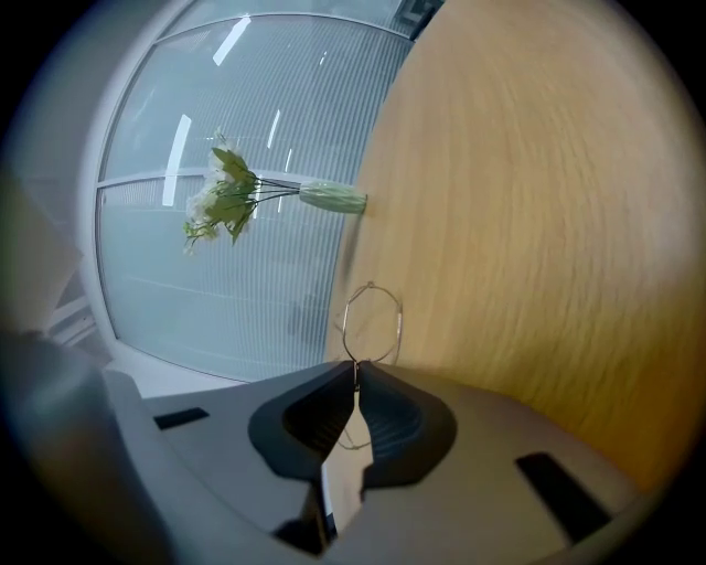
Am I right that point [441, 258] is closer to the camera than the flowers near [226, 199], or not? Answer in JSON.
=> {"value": true}
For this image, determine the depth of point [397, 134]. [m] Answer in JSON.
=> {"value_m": 0.178}
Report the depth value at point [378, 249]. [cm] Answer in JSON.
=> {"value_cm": 19.8}
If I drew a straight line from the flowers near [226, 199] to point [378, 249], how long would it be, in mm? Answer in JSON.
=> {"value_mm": 236}
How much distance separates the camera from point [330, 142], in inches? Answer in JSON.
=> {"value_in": 21.7}
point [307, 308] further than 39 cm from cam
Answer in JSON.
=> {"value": true}
